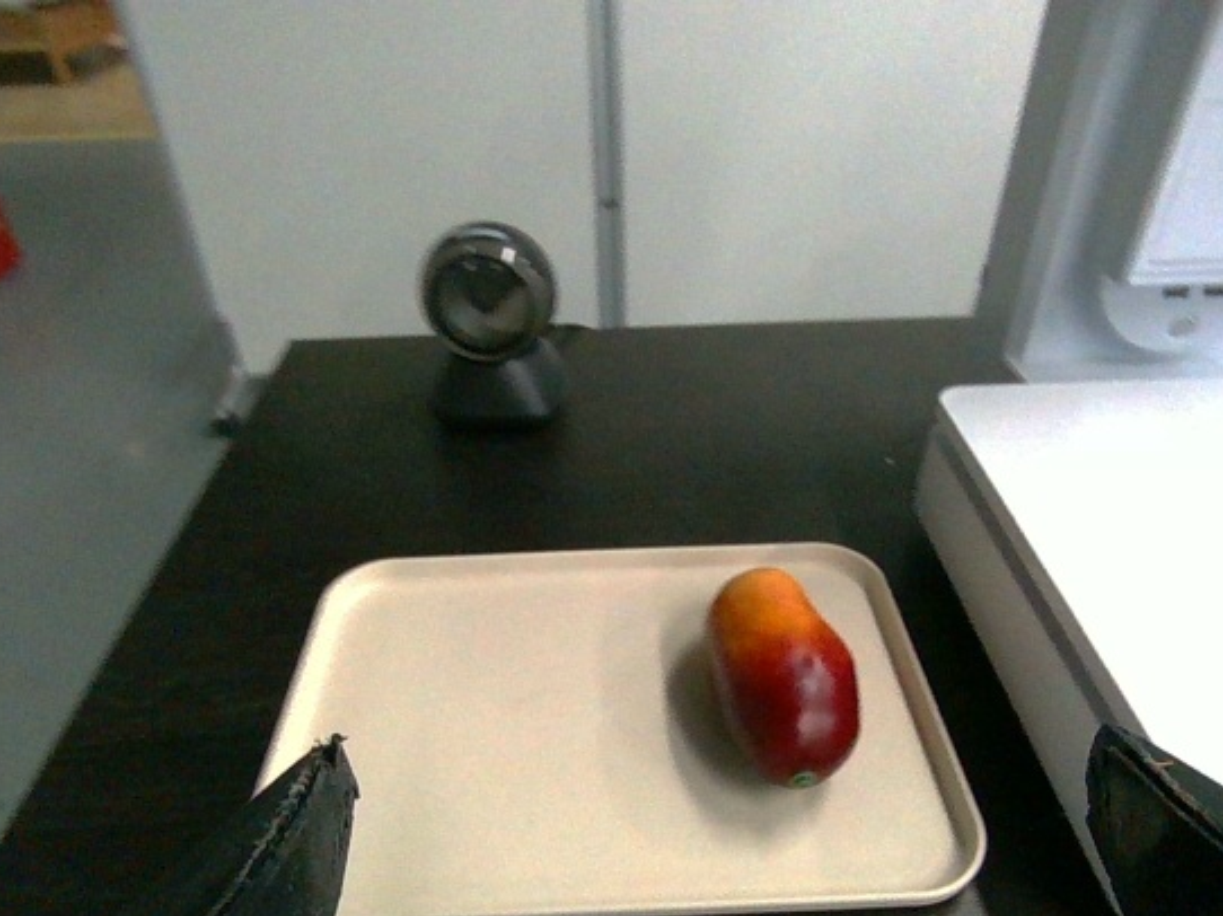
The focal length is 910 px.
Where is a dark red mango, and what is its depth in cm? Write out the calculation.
Position in the image: (781, 673)
Edge pixels: (723, 698), (851, 653)
Apparent size = √((851 - 723)² + (698 - 653)²) = 136 px
Actual size ≈ 5.8 cm
Distance from the camera = focal length · actual size / apparent size = 910 · 5.8 / 136 = 38.8 cm
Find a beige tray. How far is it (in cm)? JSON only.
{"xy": [526, 747], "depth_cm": 41.6}
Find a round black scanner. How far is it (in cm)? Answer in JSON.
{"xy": [493, 321], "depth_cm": 60.4}
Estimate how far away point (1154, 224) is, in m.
0.48
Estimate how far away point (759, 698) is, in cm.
37.5
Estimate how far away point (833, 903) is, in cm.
34.6
